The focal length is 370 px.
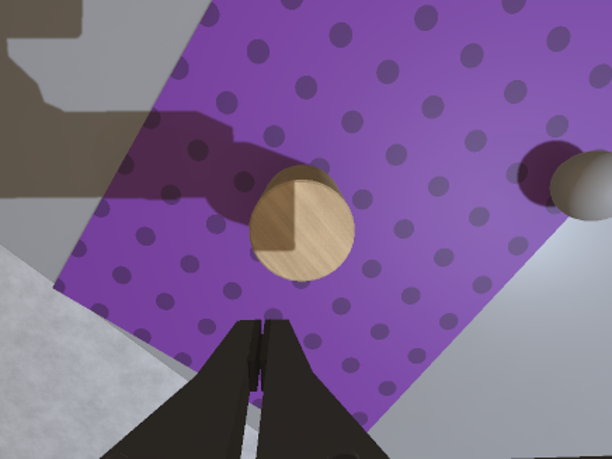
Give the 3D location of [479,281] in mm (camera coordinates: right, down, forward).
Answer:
(116, 35, 256)

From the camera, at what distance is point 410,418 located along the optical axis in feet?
0.944

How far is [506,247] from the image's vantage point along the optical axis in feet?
0.818

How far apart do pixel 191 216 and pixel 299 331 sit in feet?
0.358

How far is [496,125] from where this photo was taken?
22.8 centimetres

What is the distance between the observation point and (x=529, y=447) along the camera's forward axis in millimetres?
295

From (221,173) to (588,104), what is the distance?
223 mm

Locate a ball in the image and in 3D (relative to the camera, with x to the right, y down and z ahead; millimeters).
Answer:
(594, 185), at (151, -23, 202)

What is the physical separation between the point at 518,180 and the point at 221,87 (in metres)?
0.191

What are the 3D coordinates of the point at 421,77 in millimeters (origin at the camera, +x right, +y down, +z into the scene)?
(67, -88, 221)

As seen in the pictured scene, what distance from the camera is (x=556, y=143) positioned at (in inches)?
9.12

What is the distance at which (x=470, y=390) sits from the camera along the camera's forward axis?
0.281 meters

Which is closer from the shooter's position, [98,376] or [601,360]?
[601,360]

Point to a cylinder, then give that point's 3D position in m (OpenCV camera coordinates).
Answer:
[302, 225], at (-0.002, -0.002, 0.175)

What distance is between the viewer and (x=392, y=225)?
9.62 inches

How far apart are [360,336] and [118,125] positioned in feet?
0.691

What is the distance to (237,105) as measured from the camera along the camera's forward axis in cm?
22.4
